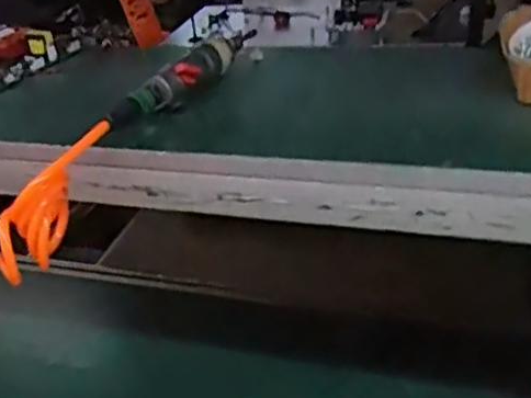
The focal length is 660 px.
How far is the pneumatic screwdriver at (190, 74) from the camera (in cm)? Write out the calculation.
Edge pixels: (111, 128), (256, 30)
True span across the line of sight ≈ 17.7 cm
Span in the image = sqrt((256 - 111)^2 + (128 - 30)^2) = 175 px
Distance from the camera = focal length * true span / span in the image = 660 * 17.7 / 175 = 66.8 cm
